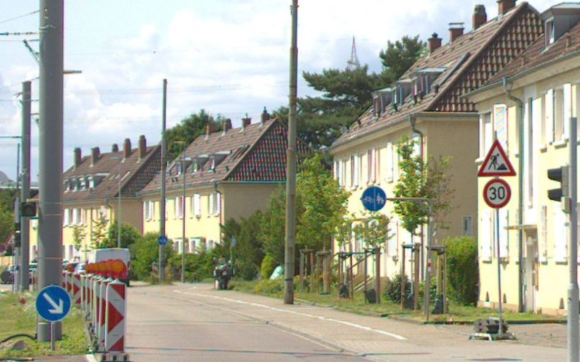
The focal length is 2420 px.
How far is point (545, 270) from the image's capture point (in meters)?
64.2

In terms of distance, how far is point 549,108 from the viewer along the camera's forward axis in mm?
64136

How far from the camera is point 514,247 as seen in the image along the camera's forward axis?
69.7 metres

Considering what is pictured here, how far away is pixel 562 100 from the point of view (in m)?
62.3

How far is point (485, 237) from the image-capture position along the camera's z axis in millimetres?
72206
